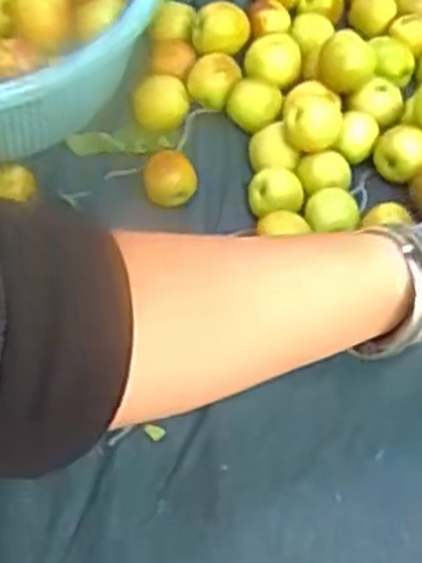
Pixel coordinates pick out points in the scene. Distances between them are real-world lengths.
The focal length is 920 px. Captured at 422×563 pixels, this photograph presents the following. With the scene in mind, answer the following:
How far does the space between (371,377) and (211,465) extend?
0.104 meters

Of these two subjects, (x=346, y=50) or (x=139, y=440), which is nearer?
(x=139, y=440)

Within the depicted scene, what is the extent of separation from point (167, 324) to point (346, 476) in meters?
0.151

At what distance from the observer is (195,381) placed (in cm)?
38.6

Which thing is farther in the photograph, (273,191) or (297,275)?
(273,191)

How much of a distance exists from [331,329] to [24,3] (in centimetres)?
29.5

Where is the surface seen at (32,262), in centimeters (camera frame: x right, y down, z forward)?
(-6.6, -0.6, 34.1)

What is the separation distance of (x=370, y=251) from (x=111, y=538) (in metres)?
0.188

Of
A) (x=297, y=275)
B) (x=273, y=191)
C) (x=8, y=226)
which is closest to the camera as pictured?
(x=8, y=226)

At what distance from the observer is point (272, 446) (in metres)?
0.477

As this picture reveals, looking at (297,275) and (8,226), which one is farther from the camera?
(297,275)

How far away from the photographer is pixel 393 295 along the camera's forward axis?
41.4 cm

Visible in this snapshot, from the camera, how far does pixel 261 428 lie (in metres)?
0.484

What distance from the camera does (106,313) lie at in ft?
1.144

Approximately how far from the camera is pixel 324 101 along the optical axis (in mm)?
561

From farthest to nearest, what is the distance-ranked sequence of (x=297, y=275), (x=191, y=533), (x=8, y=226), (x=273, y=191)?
1. (x=273, y=191)
2. (x=191, y=533)
3. (x=297, y=275)
4. (x=8, y=226)

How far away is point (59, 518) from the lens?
0.446 meters

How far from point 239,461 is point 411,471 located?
8.9cm

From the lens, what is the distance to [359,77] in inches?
23.21

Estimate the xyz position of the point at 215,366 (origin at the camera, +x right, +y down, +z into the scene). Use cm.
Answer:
(0.2, 3.6, 38.9)

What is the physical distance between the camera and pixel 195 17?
62.3 centimetres

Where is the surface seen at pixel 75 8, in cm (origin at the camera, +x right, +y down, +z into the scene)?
(-8.1, -16.1, 57.0)

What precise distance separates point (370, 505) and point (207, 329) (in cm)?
14.4
